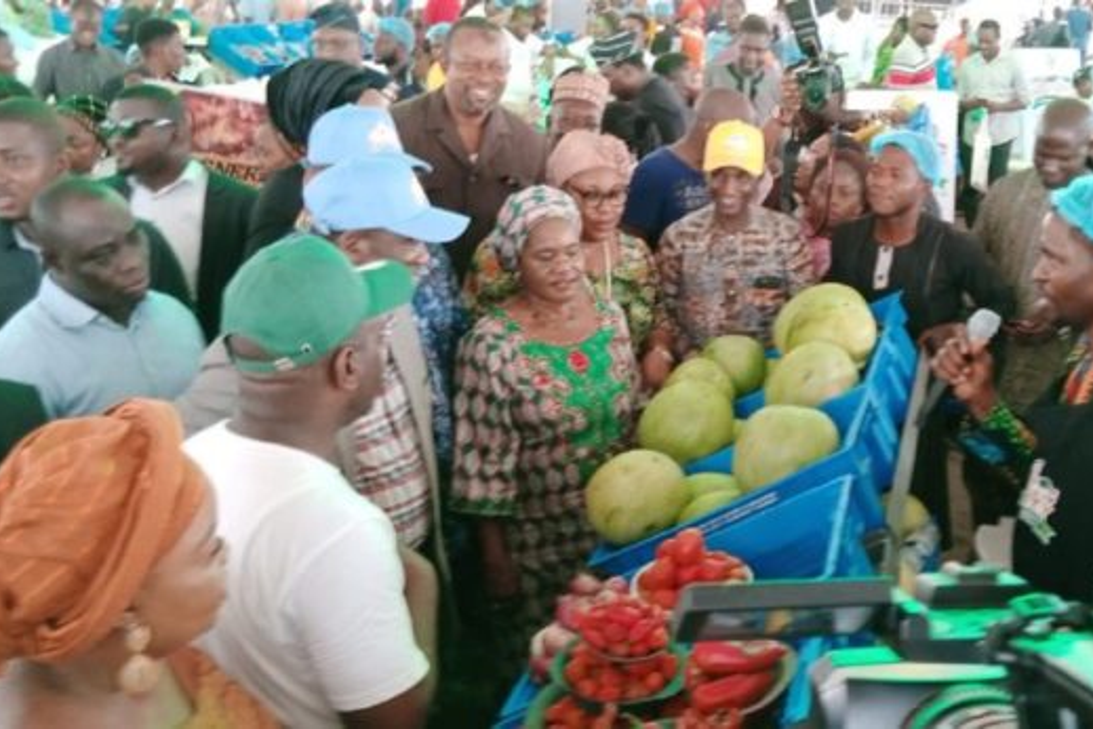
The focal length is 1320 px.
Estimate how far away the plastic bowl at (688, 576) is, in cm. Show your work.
Opposite edges: (633, 593), (735, 556)
Real size ~ 22.1 cm
Size in pixels = sqrt((735 - 633)**2 + (593 - 556)**2) = 109 px
Depth = focal length * real size / size in pixels = 1320 * 22.1 / 109 = 267.6 cm
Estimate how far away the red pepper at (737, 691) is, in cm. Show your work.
Opposite edges: (689, 695), (772, 686)
Real size ~ 14.6 cm
Size in pixels = sqrt((772 - 689)**2 + (695 - 686)**2) = 83 px
Depth = focal length * real size / size in pixels = 1320 * 14.6 / 83 = 232.2 cm
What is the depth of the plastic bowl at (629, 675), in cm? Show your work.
Opposite edges: (553, 670), (682, 680)
Real size ~ 23.9 cm
Size in pixels = sqrt((682 - 553)**2 + (680 - 670)**2) = 129 px
Depth = focal length * real size / size in pixels = 1320 * 23.9 / 129 = 244.6 cm
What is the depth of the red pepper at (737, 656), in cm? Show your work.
Opposite edges: (690, 658), (784, 658)
Real size ~ 16.6 cm
Size in pixels = 784 - 690 = 94 px
Depth = focal length * real size / size in pixels = 1320 * 16.6 / 94 = 233.1 cm
